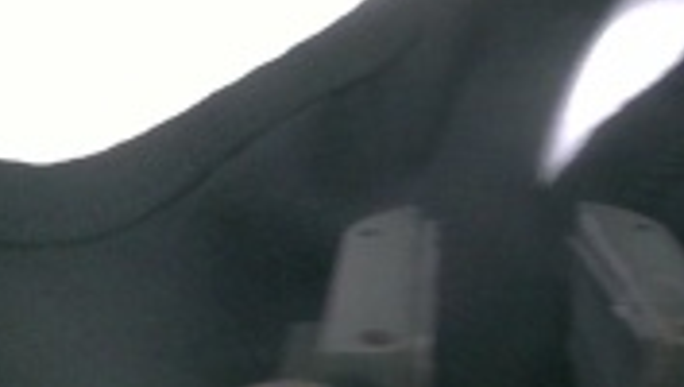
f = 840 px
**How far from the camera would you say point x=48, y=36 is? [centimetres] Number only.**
17.5

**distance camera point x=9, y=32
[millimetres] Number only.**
178

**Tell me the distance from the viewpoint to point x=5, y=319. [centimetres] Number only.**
12.2

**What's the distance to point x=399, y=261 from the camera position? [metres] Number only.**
0.091

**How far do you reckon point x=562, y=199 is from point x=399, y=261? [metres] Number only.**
0.034

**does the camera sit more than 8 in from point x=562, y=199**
Nope.

